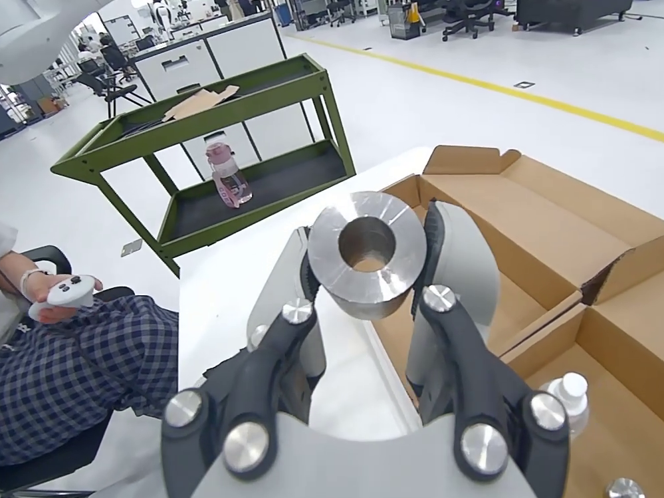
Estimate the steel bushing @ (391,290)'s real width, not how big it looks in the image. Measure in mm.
39 mm
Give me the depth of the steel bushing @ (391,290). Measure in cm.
10.0 cm
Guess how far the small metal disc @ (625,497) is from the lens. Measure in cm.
21.5 cm
